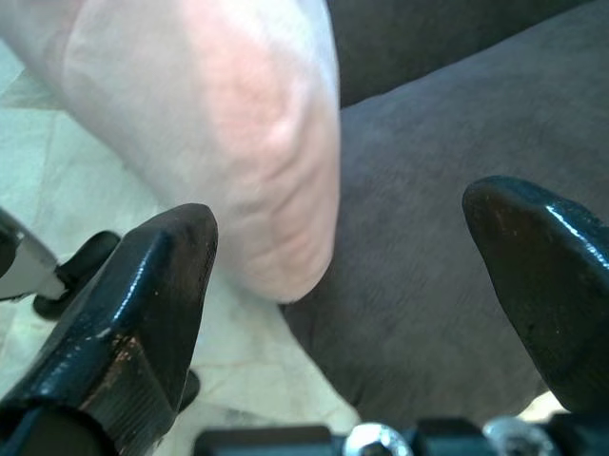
(1) Is the point at <114, 84> at less than 5 centimeters from the camera? Return a boolean.
Solution: False
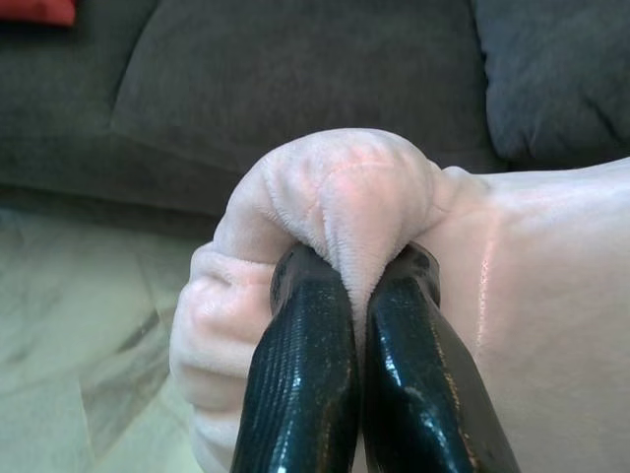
(2) Is the point at <561, 406> at less than 5 centimeters from the camera? Return a boolean.
Solution: False
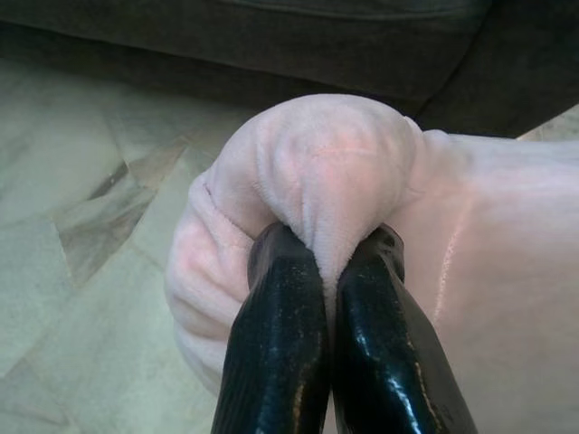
(3) Is the point at <80, 348> at less than 30 centimeters from the camera? Return a boolean.
Solution: False
